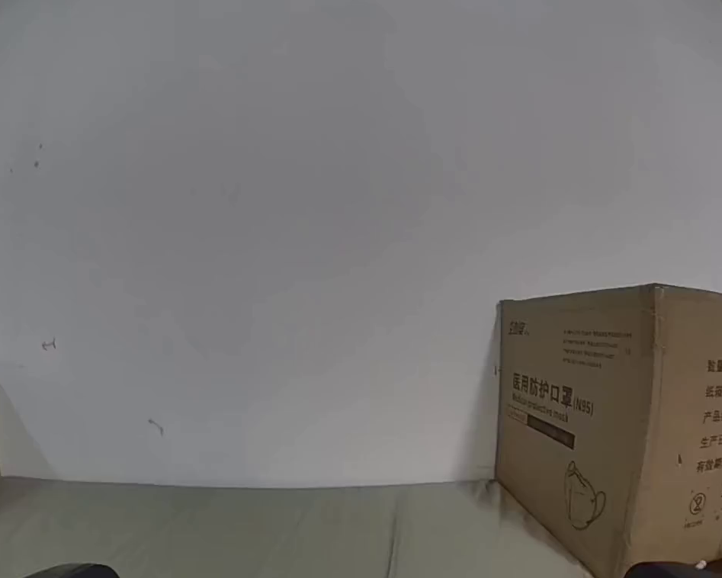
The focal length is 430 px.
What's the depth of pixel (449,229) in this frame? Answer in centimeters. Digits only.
113.3
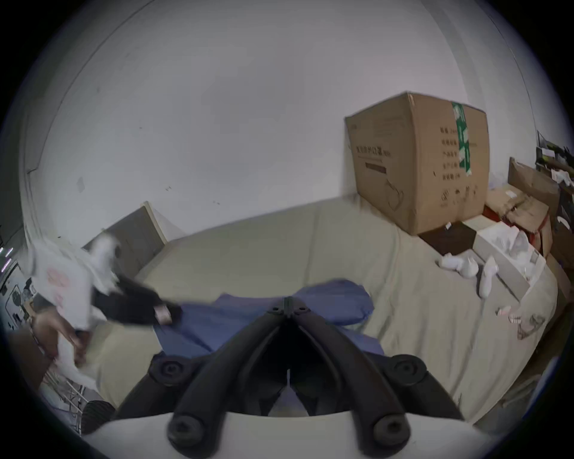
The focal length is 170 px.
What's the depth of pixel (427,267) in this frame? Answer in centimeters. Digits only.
36.5
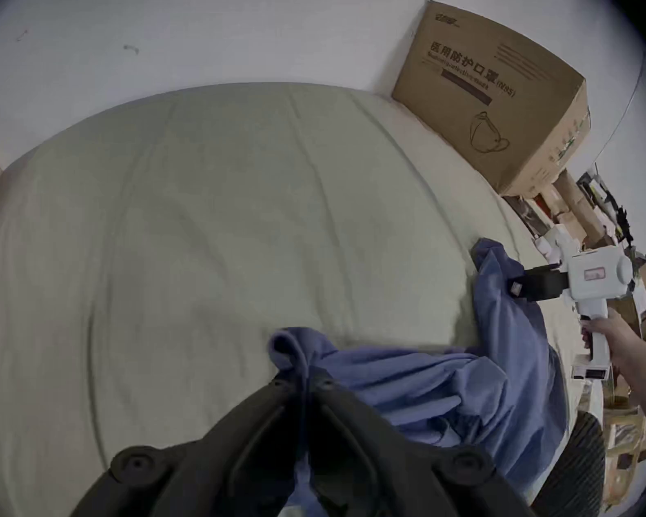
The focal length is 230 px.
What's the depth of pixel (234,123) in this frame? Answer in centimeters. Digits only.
37.6
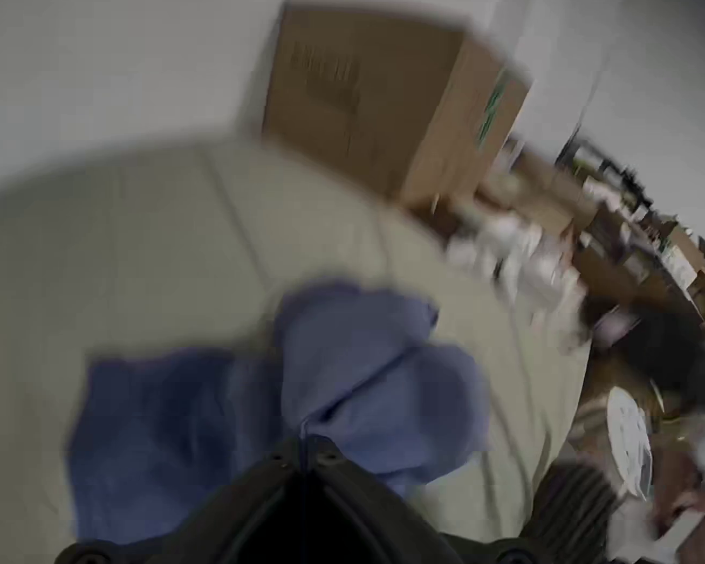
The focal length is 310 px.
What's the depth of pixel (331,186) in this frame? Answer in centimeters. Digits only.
62.5
